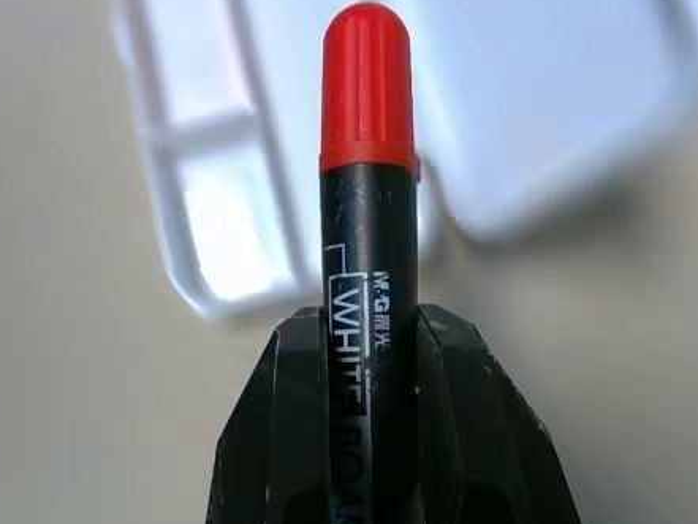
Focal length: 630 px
What distance is the marker from the camera at? (in cm) Leave out the unit. Answer: 11.5
For a two-finger grasp, how wide is the red cap? (in cm) Leave out the unit. Answer: 1.7
From the camera, how far is the red cap? (in cm) Leave out the unit. Answer: 11.9
